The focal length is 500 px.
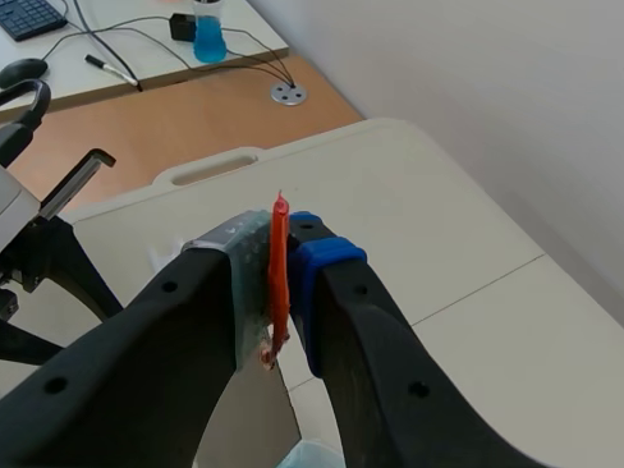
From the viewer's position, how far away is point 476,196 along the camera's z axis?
587mm

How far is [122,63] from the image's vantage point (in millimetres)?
1010

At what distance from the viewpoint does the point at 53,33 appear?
105.1 centimetres

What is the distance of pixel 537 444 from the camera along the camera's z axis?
0.417 m

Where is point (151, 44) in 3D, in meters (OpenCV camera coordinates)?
(-0.341, -0.404, 1.058)

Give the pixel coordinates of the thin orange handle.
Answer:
[279,267]

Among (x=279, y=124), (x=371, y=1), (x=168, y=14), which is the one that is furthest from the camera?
(x=168, y=14)

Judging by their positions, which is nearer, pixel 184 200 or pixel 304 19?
pixel 184 200

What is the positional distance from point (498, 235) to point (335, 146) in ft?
0.720

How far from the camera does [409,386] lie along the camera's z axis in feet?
0.222

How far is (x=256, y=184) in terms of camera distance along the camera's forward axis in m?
0.567

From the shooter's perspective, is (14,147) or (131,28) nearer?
(14,147)

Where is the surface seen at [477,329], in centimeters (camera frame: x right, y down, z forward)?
(16.0, 9.2, 48.0)

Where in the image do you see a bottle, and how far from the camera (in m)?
(207, 4), 0.958 m

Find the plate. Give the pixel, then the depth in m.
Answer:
(242,427), 0.405 m

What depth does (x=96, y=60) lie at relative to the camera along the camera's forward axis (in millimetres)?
997

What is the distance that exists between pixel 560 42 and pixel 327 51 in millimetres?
528

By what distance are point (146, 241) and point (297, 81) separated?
0.644m

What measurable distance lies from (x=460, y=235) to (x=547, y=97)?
237 mm

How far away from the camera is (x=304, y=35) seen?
1065 mm
